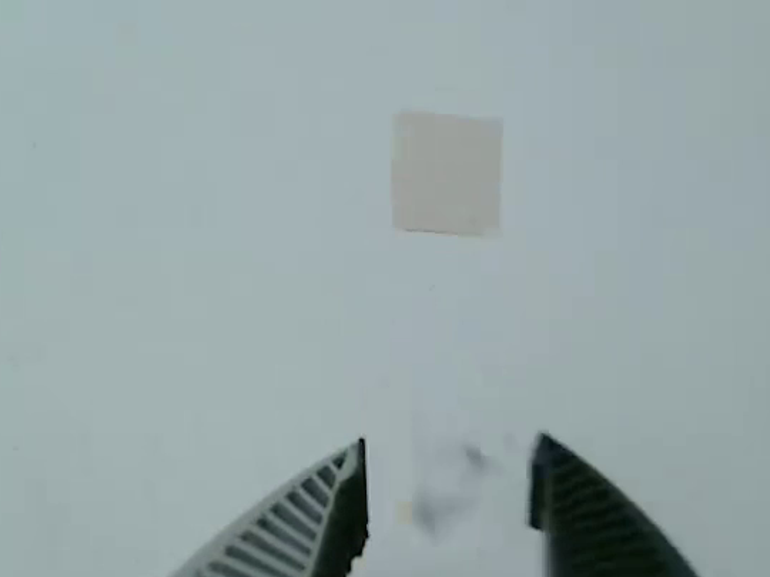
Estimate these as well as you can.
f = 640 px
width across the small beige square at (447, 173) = 5 cm.
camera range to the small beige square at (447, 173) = 30 cm.
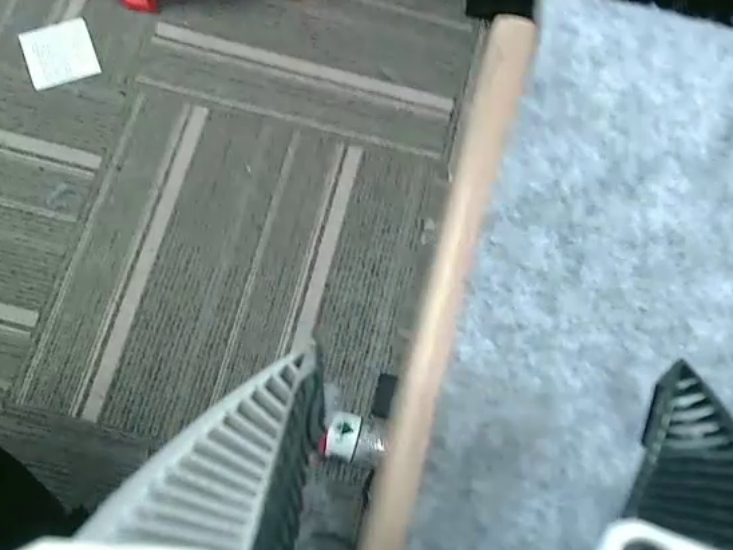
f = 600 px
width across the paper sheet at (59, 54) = 10 cm.
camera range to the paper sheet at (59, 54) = 94 cm.
